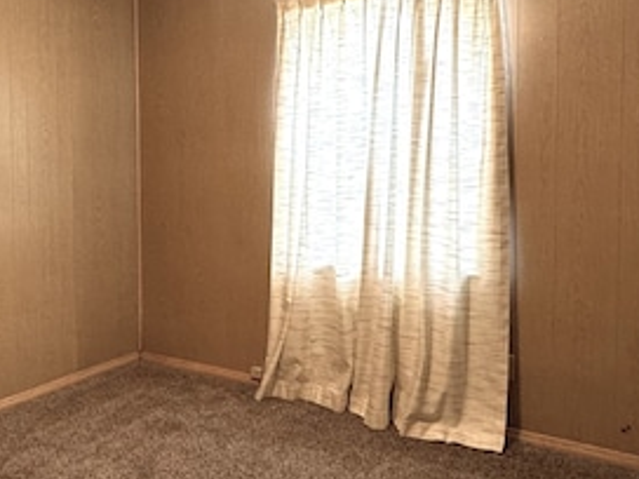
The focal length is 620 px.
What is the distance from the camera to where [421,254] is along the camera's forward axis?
2.90m

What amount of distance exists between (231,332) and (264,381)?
1.34ft

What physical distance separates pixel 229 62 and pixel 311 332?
60.5 inches

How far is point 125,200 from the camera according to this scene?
3684mm

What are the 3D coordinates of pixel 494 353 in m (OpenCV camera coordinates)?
(0.71, 0.47, 2.83)

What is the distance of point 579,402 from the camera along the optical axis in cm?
281

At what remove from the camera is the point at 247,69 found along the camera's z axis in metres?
3.33

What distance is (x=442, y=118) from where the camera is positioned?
2.83 meters

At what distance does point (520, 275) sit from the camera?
286cm

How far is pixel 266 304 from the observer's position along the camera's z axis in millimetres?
3445

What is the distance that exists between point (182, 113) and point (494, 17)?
1755mm

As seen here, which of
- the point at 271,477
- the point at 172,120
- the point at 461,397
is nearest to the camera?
the point at 271,477

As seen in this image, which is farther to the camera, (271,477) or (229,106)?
(229,106)

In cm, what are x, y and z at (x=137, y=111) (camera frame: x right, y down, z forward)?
(-114, -80, 368)

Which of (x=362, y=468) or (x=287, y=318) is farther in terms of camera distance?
(x=287, y=318)

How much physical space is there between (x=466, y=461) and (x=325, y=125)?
1.61 meters

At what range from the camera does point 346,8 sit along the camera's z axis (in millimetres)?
2995

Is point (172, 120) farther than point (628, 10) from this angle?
Yes

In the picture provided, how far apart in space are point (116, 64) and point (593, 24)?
8.10 feet

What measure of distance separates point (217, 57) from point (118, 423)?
200 centimetres

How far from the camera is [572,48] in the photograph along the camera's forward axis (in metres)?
2.67

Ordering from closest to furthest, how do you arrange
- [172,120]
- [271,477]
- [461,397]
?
[271,477], [461,397], [172,120]

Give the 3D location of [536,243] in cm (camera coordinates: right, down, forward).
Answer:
(89, 0, 281)
